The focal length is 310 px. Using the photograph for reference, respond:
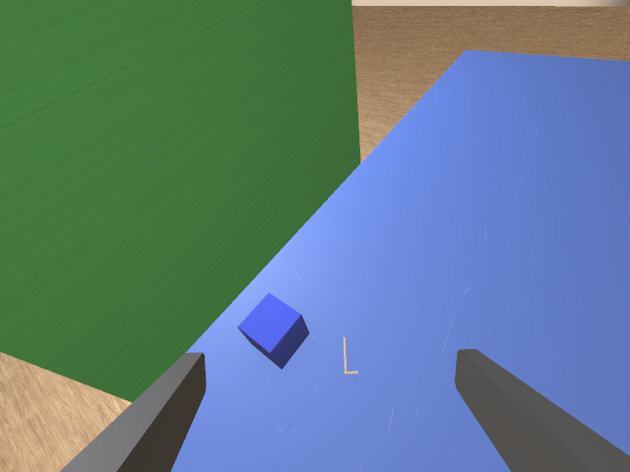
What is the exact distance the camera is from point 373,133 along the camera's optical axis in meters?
2.233

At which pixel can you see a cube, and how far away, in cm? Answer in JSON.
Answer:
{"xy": [275, 329], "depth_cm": 31.4}

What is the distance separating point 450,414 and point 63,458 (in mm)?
1542

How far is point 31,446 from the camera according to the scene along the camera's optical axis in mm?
1201

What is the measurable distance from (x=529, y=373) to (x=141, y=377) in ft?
2.744

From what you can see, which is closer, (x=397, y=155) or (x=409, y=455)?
(x=409, y=455)

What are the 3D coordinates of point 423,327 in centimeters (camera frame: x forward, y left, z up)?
(34.1, -12.1, -10.3)

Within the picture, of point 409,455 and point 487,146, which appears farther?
point 487,146

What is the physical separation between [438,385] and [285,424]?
155 millimetres

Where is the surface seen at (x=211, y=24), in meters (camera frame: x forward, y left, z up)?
(0.586, 0.199, 0.408)

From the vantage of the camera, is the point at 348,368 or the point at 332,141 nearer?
the point at 348,368

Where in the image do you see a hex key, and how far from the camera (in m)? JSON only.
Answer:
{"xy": [345, 360], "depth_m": 0.329}

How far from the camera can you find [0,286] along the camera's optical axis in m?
0.478

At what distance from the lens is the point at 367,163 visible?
21.50 inches

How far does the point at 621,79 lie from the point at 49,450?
2.064m

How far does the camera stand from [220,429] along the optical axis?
30.8cm

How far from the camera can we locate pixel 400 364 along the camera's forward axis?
0.320 meters

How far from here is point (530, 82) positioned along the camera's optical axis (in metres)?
0.635

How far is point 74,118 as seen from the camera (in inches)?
18.63
